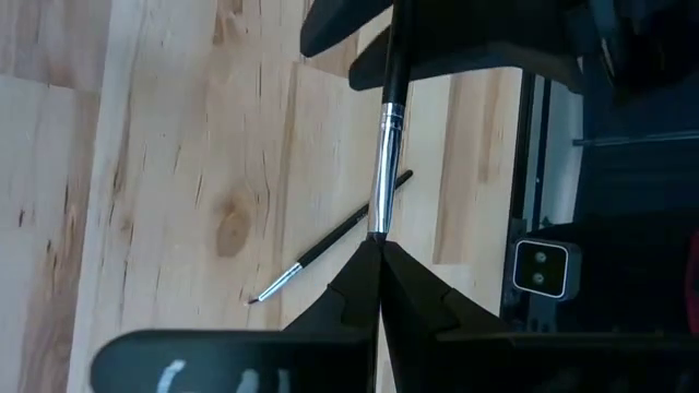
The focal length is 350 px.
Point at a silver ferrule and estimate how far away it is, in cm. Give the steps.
Pixel: (391, 109)
Edge pixels: (377, 233), (394, 104)
Size in the image = sqrt((394 - 377)^2 + (233 - 104)^2) = 130 px
Real size: about 4.1 cm
Distance = focal length * real size / size in the image = 350 * 4.1 / 130 = 11.0 cm
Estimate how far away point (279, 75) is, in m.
0.202
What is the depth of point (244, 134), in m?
0.193
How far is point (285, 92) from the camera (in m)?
0.205
